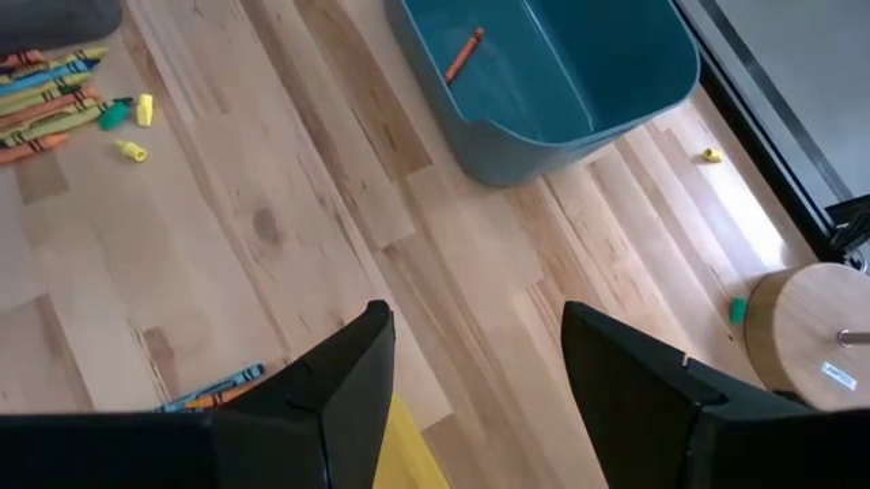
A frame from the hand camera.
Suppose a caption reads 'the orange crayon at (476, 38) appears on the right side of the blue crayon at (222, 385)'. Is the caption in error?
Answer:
no
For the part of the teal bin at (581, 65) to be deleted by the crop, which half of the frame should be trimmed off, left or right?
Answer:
right
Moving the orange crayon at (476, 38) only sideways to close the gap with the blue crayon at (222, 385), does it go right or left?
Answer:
left
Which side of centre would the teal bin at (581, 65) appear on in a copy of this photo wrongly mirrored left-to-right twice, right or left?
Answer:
right
